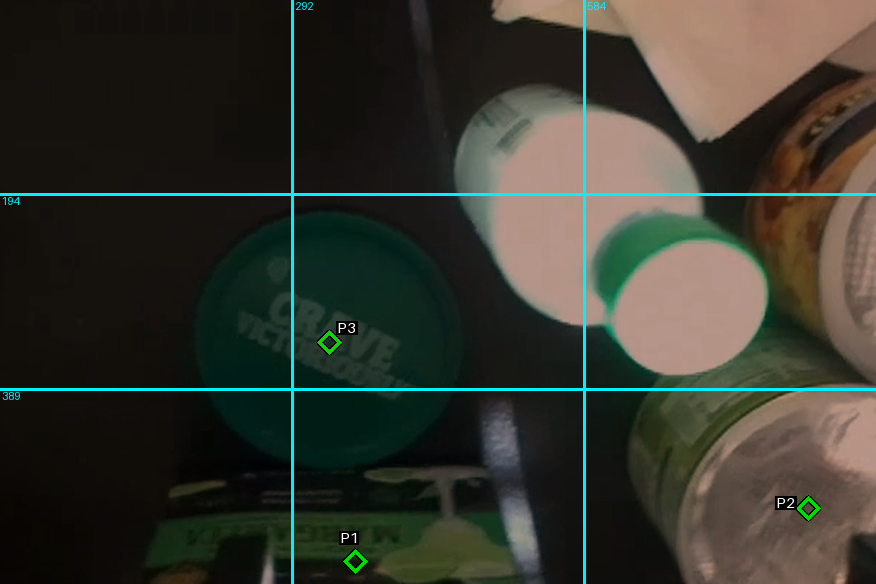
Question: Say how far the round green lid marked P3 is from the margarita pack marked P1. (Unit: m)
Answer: 0.081 m

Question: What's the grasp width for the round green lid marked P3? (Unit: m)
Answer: 0.088 m

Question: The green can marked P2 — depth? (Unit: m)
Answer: 0.322 m

